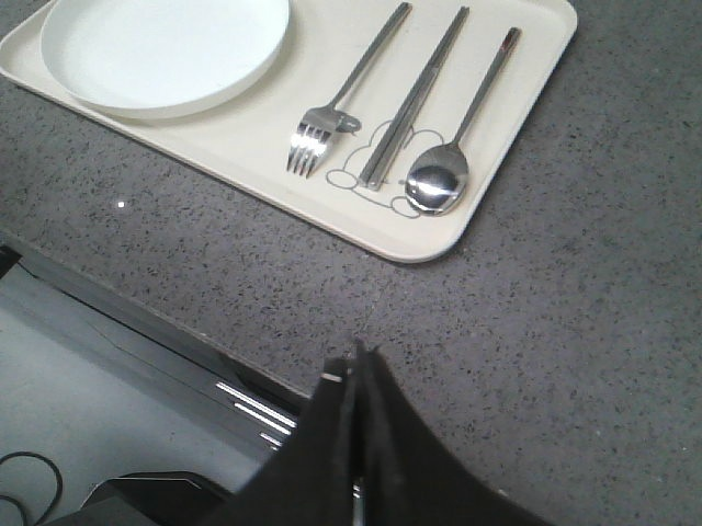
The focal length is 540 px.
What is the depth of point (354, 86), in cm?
38.7
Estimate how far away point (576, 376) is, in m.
0.282
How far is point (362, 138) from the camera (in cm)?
36.4
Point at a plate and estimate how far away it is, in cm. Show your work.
Pixel: (139, 59)
Edges: (43, 59), (273, 59)
Size in pixels = 273 − 43 = 230 px
True size ≈ 16.7 cm
Distance = focal length × true size / size in pixels = 540 × 16.7 / 230 = 39.2 cm
